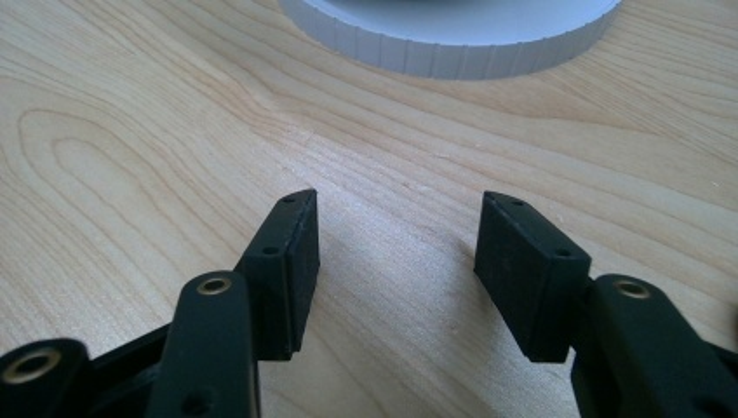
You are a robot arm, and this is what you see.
How far off is the spot at 359,260 from whoever took this picture?
4.3 inches, roughly.
camera to the spot at 185,77 distance pls
Roughly 5.8 inches from the viewpoint.
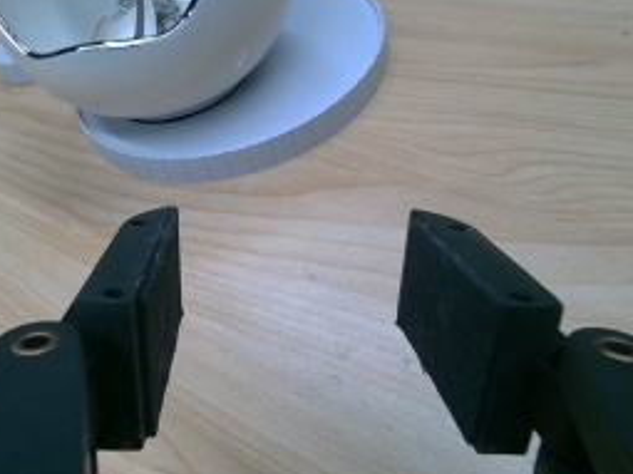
How far off is the spot at 296,145 from whoever took this picture?
9.4 inches, roughly.
camera to the spot at 110,16 distance pls
Roughly 10.8 inches from the viewpoint.
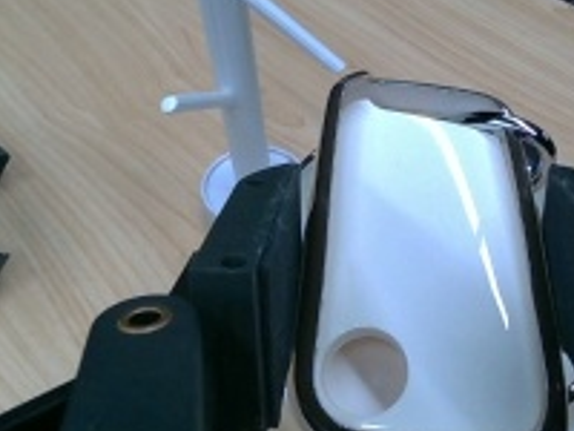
How far off is the spot at 216,99 from whoever took this picture?
10.8 inches, roughly.
camera to the spot at 213,142 distance pls
Roughly 15.4 inches from the viewpoint.
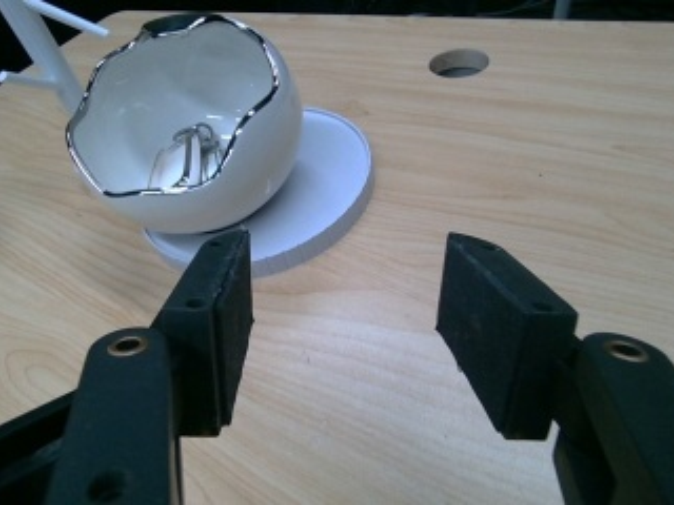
How far off is the spot at 365,68 from whoever took this picture?
16.7 inches, roughly.
camera to the spot at 53,200 distance pls
Roughly 14.4 inches from the viewpoint.
